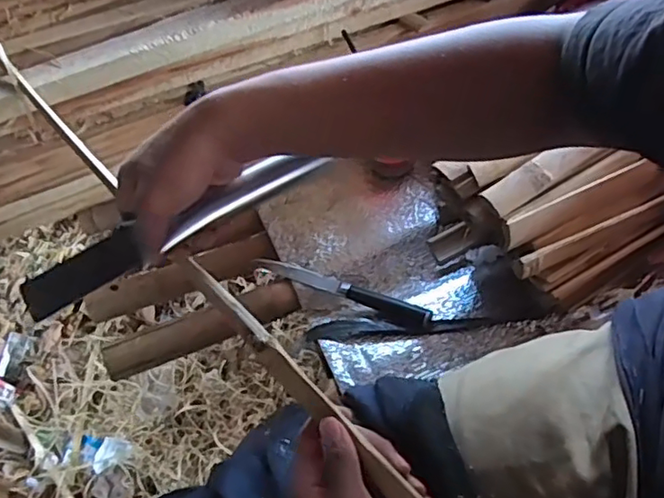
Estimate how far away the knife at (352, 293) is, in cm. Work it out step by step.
Opposite edges: (255, 262), (430, 322)
Real size across the line of sight ≈ 21.7 cm
Size in the image = √((430 − 255)² + (322 − 262)²) = 185 px
Focal length ≈ 590 px
Distance from the camera = focal length × real size ÷ size in the image = 590 × 21.7 ÷ 185 = 69.2 cm
